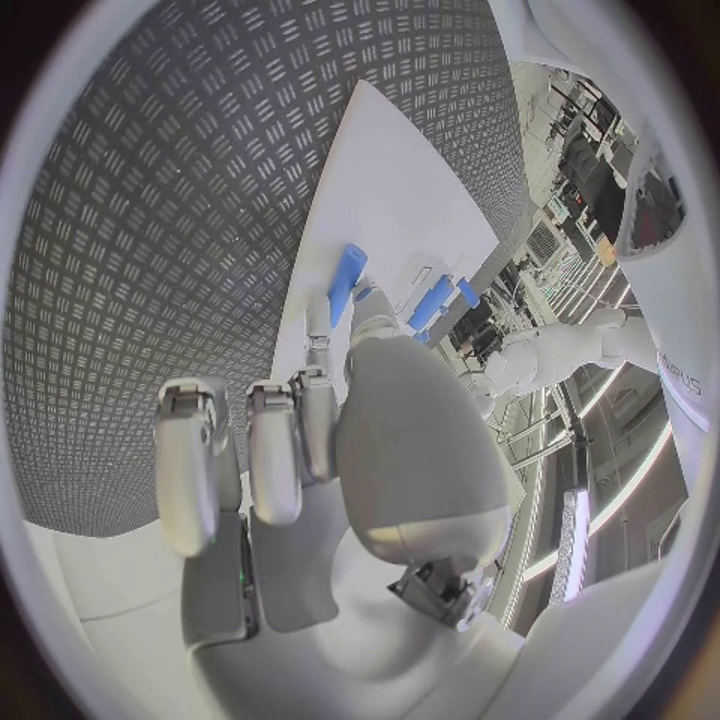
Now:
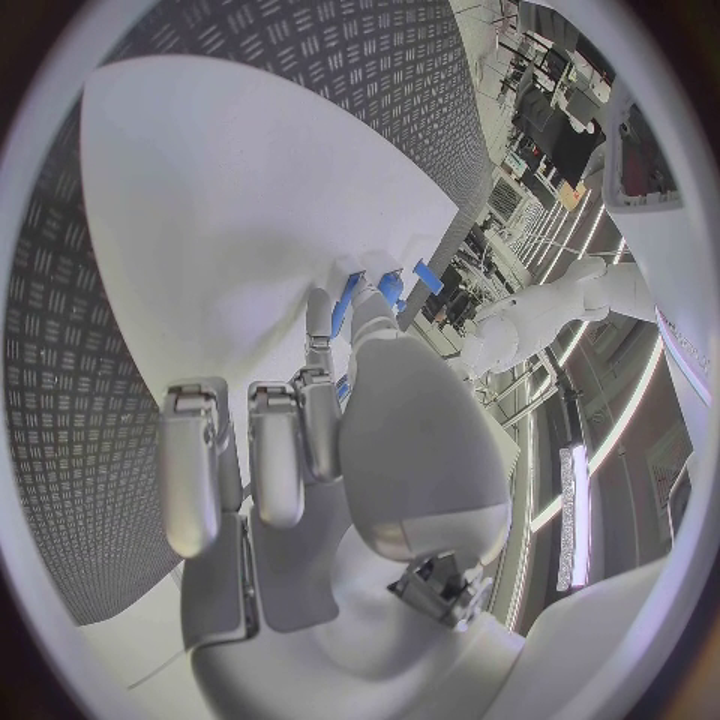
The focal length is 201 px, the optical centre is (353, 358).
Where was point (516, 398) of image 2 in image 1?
[530, 442]
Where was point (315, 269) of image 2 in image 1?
[403, 255]
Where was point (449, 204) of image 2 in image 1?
[491, 236]
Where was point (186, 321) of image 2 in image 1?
[334, 253]
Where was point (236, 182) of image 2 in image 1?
[389, 185]
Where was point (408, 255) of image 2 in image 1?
[455, 270]
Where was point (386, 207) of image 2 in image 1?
[450, 228]
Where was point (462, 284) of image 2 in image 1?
[491, 318]
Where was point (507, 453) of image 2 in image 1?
[511, 490]
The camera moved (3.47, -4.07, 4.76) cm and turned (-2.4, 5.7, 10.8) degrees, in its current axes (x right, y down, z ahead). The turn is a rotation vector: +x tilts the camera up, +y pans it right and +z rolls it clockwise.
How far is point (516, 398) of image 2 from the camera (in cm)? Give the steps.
In image 1: (530, 442)
Lens distortion: too large to triangulate
Estimated depth ≈ 195.2 cm
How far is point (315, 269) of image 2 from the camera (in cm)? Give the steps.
In image 1: (403, 255)
Lens distortion: too large to triangulate
Estimated depth ≈ 11.3 cm
